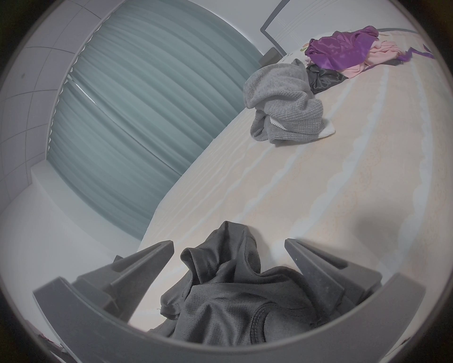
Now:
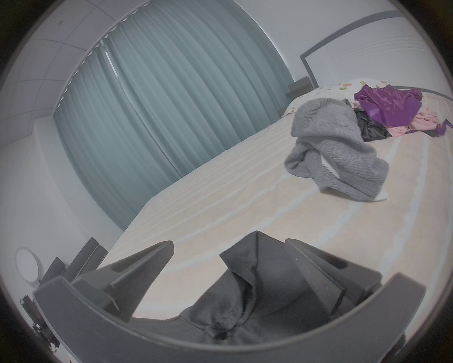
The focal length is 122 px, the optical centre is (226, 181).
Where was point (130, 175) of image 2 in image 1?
[136, 189]
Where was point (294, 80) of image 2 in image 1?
[263, 54]
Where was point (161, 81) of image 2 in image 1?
[137, 94]
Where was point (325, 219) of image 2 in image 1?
[276, 166]
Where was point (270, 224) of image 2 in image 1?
[238, 183]
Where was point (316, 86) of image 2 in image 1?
[284, 53]
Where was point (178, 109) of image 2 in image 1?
[161, 115]
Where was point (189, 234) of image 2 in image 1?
[188, 214]
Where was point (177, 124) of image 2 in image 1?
[164, 129]
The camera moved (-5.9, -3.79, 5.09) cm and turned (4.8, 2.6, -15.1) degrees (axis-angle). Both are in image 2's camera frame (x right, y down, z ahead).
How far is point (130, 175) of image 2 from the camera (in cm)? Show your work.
Same point in image 1: (136, 189)
Lens distortion: too large to triangulate
Depth: about 132.7 cm
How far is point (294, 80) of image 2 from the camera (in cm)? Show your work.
Same point in image 1: (263, 54)
Lens distortion: too large to triangulate
Depth: about 100.3 cm
